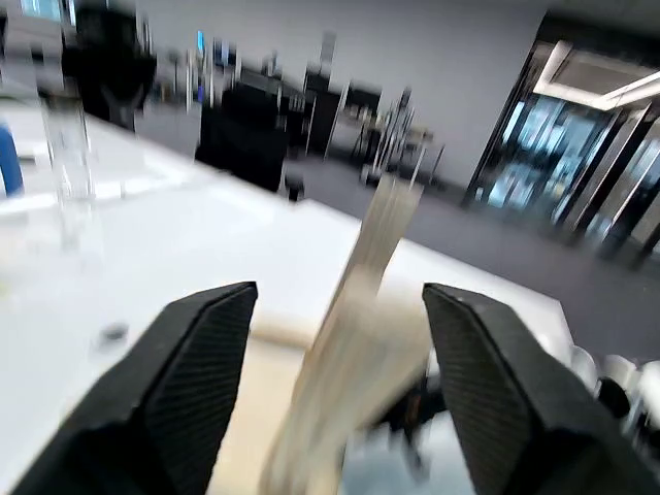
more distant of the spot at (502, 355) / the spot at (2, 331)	The spot at (2, 331).
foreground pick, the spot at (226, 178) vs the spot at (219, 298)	The spot at (219, 298).
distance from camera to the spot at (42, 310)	35.9 cm.
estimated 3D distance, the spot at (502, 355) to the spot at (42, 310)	47.8 cm.
